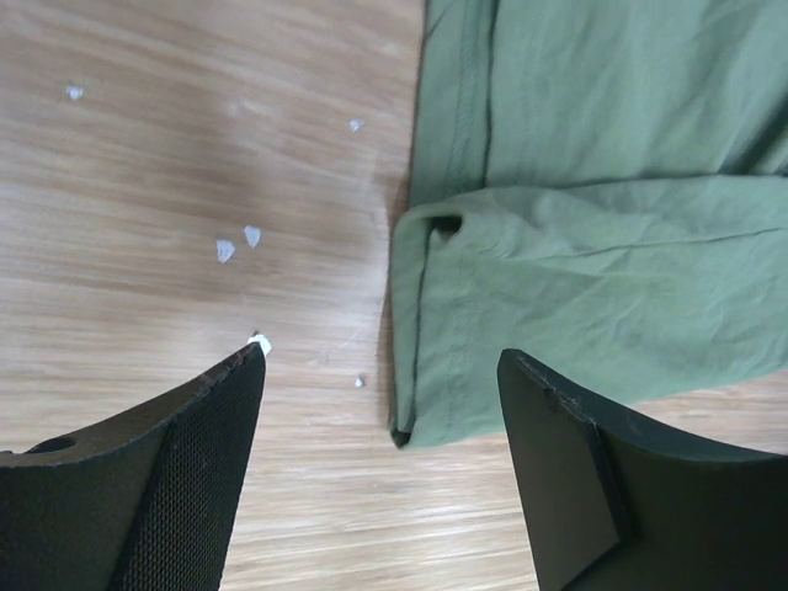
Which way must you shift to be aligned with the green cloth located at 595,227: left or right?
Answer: right
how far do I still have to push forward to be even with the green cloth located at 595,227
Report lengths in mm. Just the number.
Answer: 63
